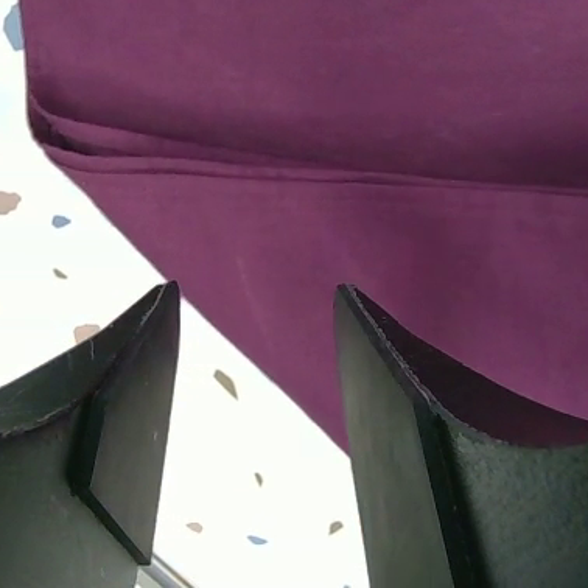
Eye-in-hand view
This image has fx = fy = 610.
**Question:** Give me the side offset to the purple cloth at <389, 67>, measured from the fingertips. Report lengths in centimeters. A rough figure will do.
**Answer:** Right by 4 centimeters.

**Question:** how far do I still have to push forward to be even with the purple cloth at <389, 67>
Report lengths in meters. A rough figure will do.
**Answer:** 0.09 meters.

